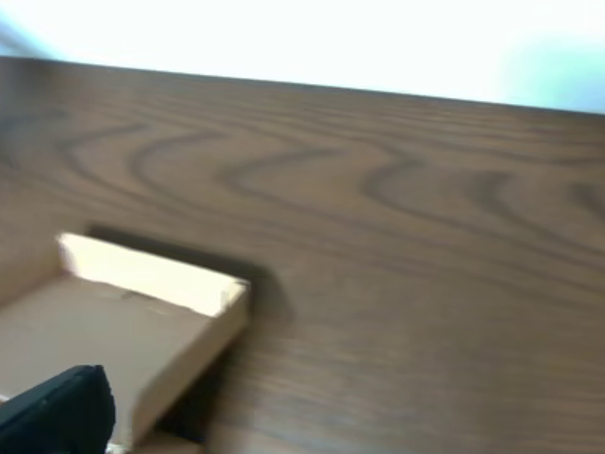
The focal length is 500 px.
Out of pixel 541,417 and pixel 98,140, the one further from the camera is pixel 98,140.
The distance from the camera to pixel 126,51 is 52.8 centimeters.
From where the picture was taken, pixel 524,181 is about 38.6 centimeters away.
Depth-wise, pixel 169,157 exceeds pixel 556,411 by 17.6 centimeters.
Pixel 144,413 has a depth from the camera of 31.9 centimeters.
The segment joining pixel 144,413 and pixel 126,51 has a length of 37.2 centimeters.
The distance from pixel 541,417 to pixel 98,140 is 48.4 centimeters.
